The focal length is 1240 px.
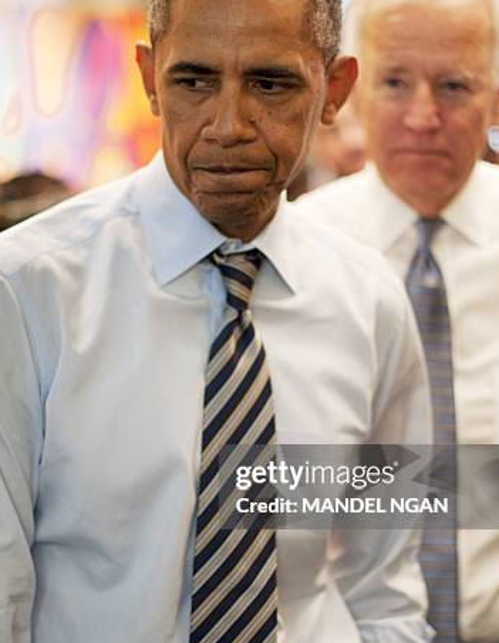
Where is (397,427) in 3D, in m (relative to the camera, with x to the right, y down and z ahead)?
(0.18, 0.13, 1.50)

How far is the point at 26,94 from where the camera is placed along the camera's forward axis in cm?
180

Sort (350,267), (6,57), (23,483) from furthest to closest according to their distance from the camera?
(6,57) → (350,267) → (23,483)

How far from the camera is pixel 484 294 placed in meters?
1.57

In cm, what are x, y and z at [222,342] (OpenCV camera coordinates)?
(-3, 2, 132)

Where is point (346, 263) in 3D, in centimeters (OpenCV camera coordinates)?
(11, -7, 147)

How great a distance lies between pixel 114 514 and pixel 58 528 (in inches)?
2.3

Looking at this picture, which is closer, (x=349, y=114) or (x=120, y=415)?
(x=120, y=415)

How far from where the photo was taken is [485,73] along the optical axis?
60.5 inches

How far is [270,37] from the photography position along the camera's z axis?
4.07ft

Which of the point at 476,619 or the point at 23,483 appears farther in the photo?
the point at 476,619

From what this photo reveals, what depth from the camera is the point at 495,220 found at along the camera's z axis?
159cm

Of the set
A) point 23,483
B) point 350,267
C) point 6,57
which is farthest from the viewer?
point 6,57

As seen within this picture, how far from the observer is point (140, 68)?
1.35 m

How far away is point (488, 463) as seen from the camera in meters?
1.55

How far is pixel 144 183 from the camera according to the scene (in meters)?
1.35

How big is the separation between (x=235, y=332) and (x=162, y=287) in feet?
0.30

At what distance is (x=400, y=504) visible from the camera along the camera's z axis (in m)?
1.52

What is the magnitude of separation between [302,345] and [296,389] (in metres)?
0.05

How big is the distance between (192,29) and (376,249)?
432 millimetres

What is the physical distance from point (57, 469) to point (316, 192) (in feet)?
1.90

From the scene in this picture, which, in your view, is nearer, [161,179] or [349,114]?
[161,179]

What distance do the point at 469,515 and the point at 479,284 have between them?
0.29m
